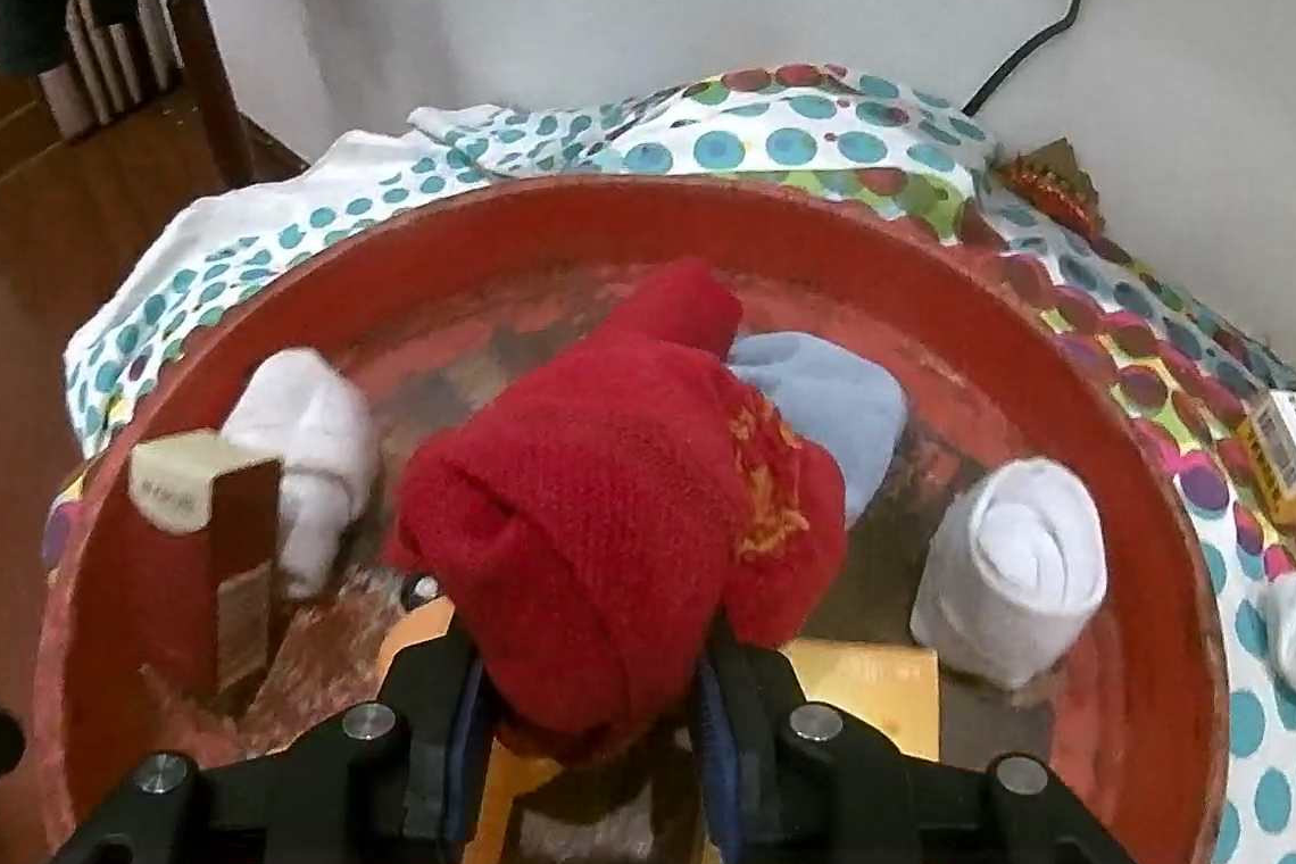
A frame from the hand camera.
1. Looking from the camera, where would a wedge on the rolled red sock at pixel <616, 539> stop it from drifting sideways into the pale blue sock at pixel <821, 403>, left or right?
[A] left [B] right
[B]
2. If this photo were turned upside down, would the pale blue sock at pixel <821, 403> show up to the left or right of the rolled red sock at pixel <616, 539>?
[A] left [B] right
[A]
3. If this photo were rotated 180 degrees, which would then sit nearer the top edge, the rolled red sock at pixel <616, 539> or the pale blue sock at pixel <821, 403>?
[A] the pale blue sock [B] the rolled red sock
[B]
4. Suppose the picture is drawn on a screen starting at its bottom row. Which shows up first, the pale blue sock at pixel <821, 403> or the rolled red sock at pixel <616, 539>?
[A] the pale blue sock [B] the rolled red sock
[B]
